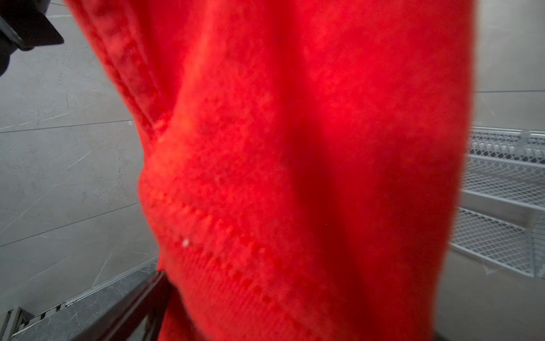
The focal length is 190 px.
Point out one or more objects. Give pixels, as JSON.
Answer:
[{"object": "cloth", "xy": [294, 176]}]

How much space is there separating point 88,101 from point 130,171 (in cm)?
20.7

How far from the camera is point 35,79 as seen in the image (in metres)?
0.445

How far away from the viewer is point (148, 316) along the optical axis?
0.079 m

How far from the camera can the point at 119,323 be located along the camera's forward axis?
0.204ft

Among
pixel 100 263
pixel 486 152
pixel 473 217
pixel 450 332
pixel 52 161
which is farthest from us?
pixel 100 263

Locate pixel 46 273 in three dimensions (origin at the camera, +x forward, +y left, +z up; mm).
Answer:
(538, 610, -274)

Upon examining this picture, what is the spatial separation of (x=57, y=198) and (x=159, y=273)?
2.186 feet

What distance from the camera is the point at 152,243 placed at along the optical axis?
0.703 metres

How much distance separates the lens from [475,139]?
11.33 inches

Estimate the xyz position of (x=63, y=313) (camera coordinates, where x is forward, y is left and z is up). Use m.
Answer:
(0.497, 0.519, -0.352)

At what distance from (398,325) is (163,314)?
9.7cm

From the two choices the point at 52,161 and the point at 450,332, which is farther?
the point at 52,161

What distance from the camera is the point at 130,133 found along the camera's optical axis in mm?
587

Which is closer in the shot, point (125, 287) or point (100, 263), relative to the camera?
point (125, 287)

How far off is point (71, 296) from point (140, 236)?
0.228 meters

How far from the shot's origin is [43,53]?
44.4 cm

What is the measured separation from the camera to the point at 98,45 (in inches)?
2.43
